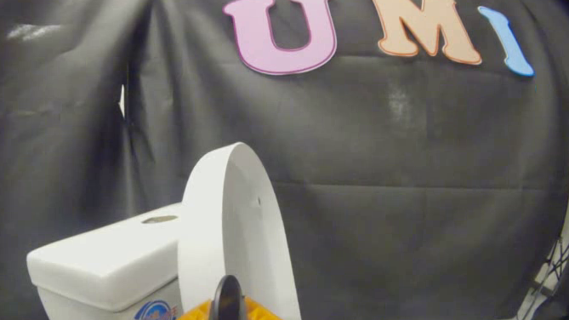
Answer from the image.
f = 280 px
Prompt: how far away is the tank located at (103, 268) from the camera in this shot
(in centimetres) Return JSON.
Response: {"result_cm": 13.9}

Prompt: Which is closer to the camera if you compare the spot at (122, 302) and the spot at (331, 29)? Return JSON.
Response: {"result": "spot at (122, 302)"}

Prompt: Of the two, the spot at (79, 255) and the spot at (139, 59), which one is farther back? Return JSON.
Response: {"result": "spot at (139, 59)"}

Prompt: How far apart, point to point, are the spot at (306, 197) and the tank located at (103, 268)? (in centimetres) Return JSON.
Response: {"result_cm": 57.8}

